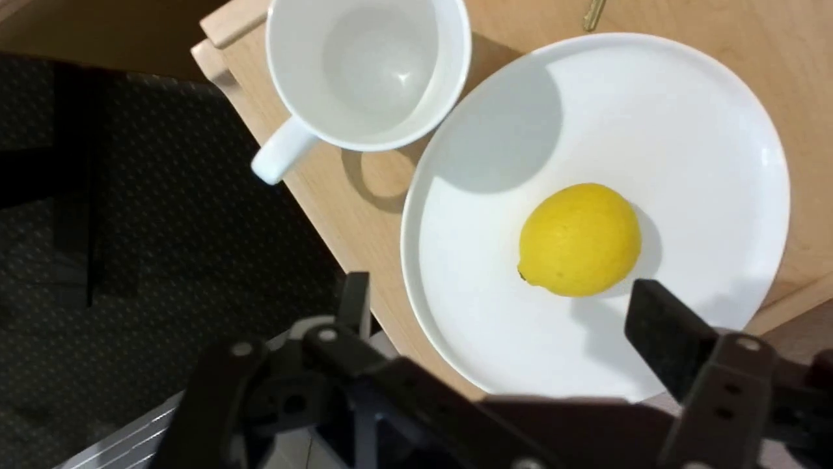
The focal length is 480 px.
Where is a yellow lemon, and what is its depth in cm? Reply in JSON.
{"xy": [578, 241], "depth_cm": 27.9}
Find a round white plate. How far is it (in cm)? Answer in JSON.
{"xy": [703, 163], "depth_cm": 32.2}
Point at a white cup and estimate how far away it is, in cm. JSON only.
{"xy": [371, 85], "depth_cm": 30.3}
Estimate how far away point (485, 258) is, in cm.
33.6
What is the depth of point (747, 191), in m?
0.325
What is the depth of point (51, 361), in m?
1.126
